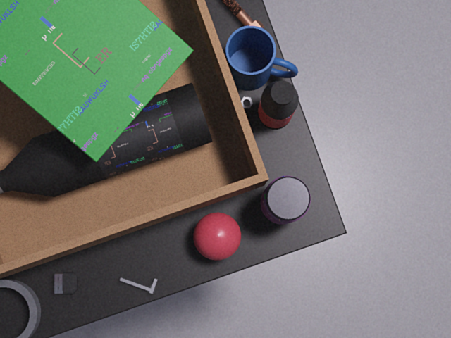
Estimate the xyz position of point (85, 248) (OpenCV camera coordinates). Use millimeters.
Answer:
(-199, 113, 1122)

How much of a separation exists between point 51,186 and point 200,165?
0.214 m

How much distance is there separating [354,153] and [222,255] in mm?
1070

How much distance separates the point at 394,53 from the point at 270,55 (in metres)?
1.090

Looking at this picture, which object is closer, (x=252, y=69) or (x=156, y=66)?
(x=156, y=66)

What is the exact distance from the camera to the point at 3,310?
1.125 metres

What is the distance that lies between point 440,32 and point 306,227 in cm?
116.8

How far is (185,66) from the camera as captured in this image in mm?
1155

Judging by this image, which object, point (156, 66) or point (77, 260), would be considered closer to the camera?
point (156, 66)

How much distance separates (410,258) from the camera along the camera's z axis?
6.747 feet

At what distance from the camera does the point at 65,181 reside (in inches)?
41.94

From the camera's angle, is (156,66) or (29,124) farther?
(29,124)

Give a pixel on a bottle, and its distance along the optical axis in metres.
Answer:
(133, 149), 1.062 metres

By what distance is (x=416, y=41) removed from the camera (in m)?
2.110

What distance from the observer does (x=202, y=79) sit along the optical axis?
3.783 feet

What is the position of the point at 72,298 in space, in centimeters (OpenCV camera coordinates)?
(-21.9, 18.6, 112.6)

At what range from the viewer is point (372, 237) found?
6.763 ft

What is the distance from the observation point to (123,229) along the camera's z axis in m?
1.016
